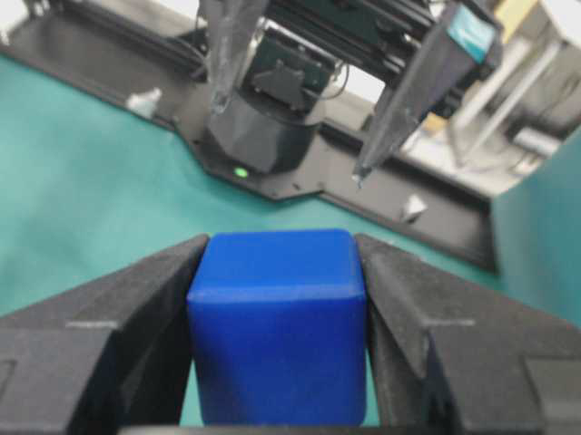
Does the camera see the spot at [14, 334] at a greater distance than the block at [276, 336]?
Nope.
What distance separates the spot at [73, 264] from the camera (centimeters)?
50.6 cm.
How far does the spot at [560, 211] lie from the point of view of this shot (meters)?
0.668 m.
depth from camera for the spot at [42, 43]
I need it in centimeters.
66.0 cm.
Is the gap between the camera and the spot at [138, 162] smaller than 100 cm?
Yep.
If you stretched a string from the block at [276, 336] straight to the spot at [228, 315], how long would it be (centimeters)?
1.1 cm.
